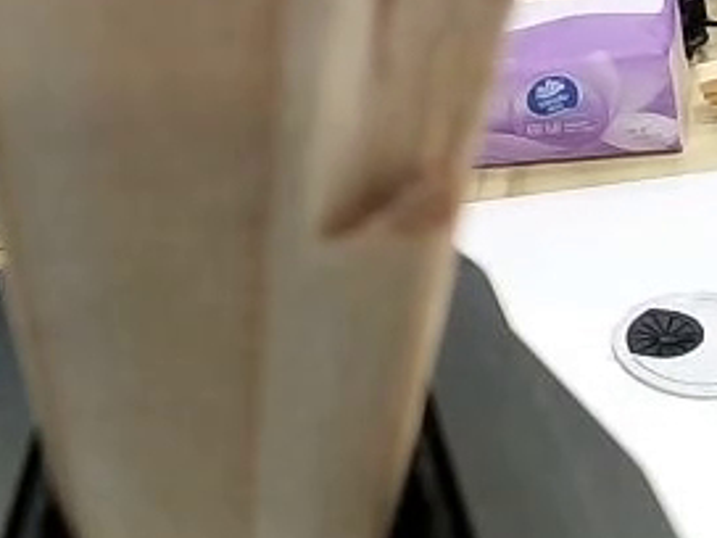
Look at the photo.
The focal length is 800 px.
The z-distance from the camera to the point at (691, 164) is 17.4 inches.
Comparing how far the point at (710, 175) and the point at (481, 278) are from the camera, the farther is the point at (710, 175).
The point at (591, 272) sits 14.8 inches from the camera.
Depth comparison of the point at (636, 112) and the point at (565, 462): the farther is the point at (636, 112).
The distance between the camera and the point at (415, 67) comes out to 1.9 inches.
